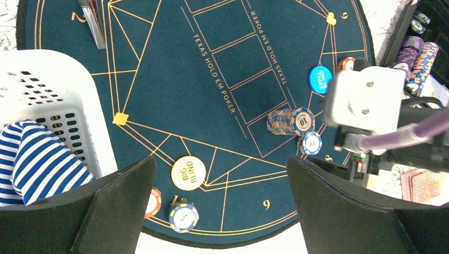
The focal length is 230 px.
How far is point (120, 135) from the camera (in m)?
0.31
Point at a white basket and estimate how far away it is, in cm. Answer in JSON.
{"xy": [48, 94], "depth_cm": 25.1}
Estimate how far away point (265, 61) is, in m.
0.38
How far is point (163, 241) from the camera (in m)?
0.33
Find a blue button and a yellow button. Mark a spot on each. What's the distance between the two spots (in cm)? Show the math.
Blue button: pixel (320, 76), depth ≈ 41.2 cm
Yellow button: pixel (189, 168), depth ≈ 33.5 cm
Offset in the image plane ≈ 27.3 cm
Depth offset = 41.2 − 33.5 = 7.7 cm
Straight-line distance = √(offset in the image plane² + depth offset²) = √(27.3² + 7.7²) = 28.4 cm
